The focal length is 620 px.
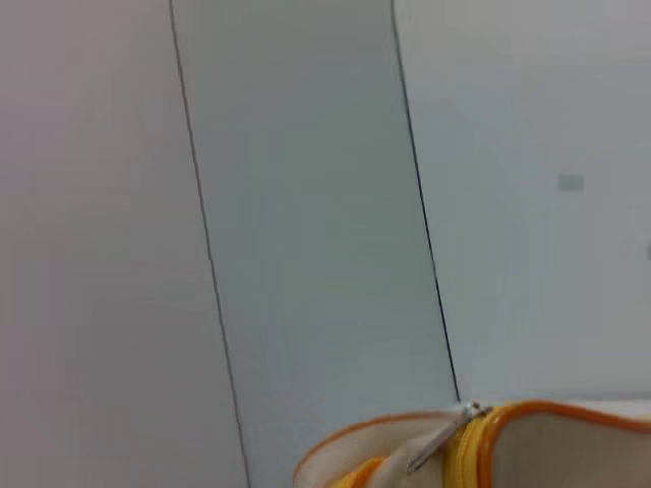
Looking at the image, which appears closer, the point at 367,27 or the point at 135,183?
the point at 135,183

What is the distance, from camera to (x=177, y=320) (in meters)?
0.53

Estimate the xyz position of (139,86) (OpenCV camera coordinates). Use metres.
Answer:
(-0.149, -0.133, 0.519)

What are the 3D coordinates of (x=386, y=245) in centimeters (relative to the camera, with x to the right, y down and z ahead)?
(8.1, -0.2, 74.4)

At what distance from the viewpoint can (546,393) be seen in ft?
2.55

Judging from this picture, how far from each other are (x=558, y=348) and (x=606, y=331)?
5.9 centimetres

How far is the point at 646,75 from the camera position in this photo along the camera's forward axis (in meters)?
0.69

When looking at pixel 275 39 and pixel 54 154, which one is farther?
pixel 275 39

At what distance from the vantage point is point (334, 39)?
26.38 inches

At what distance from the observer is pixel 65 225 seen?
0.46m

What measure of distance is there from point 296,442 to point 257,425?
0.05 meters

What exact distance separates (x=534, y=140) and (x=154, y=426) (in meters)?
0.54

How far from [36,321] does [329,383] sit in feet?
1.03

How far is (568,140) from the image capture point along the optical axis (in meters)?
0.73

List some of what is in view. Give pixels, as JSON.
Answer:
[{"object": "zipper", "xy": [439, 440]}]

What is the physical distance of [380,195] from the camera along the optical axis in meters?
0.74

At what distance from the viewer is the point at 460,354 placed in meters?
0.83
